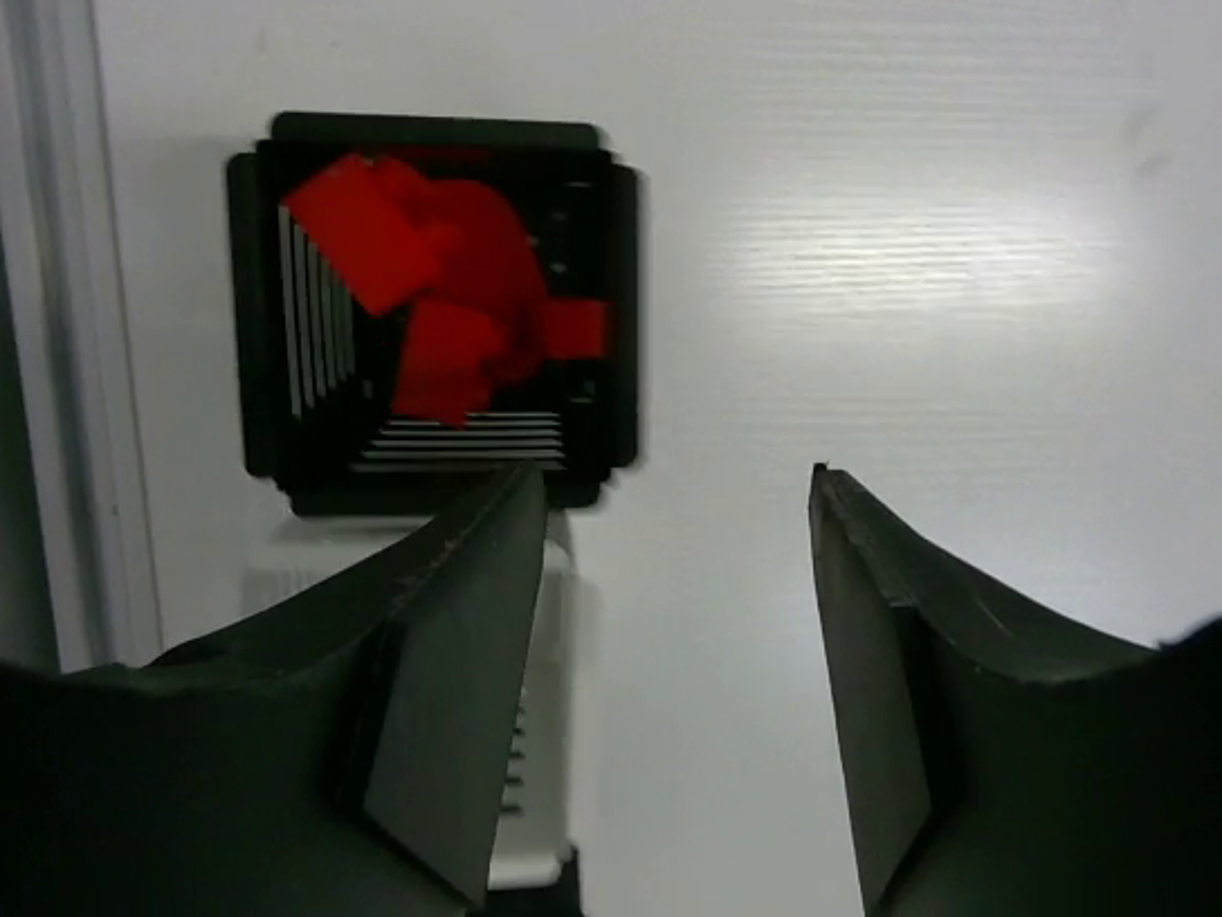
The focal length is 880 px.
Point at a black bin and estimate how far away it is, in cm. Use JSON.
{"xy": [317, 360], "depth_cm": 22.6}
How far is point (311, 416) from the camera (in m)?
0.216
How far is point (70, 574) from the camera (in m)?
0.294
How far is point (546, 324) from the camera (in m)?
0.256
